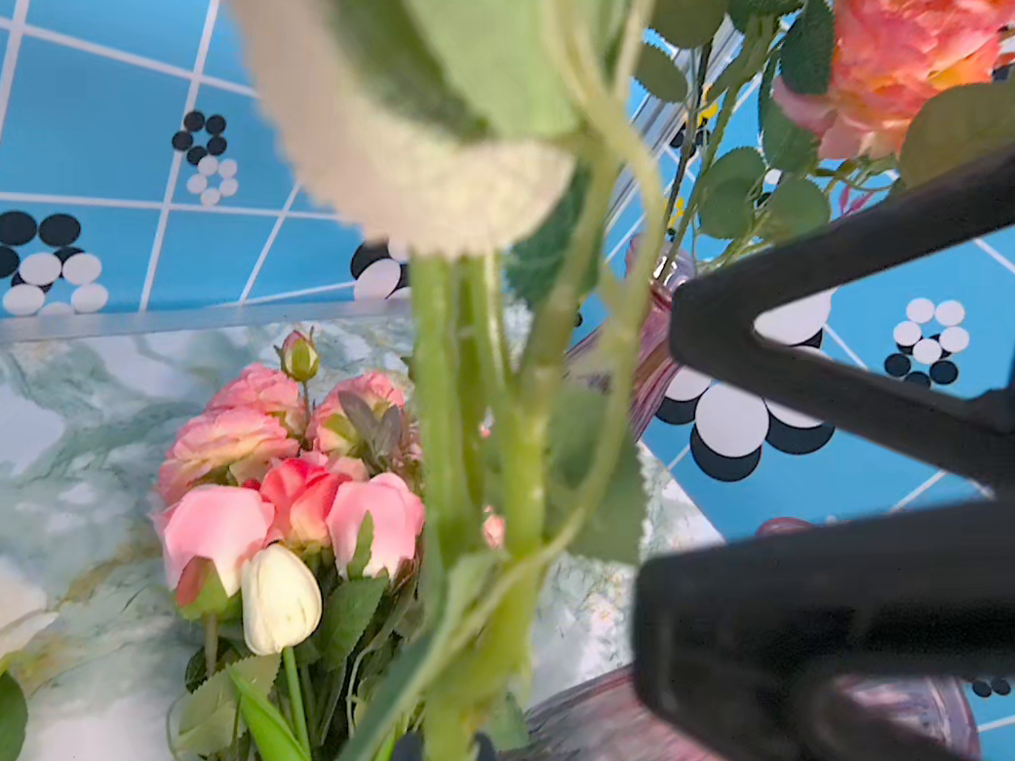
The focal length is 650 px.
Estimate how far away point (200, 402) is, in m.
0.466
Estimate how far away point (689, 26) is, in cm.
29.6
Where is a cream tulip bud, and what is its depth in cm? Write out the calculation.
Position in the image: (278, 582)
Opposite edges: (243, 600), (320, 595)
Apparent size = √((320 - 243)² + (600 - 595)²) = 77 px
Actual size ≈ 3.6 cm
Depth = focal length · actual size / apparent size = 650 · 3.6 / 77 = 30.4 cm
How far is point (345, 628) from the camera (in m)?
0.326
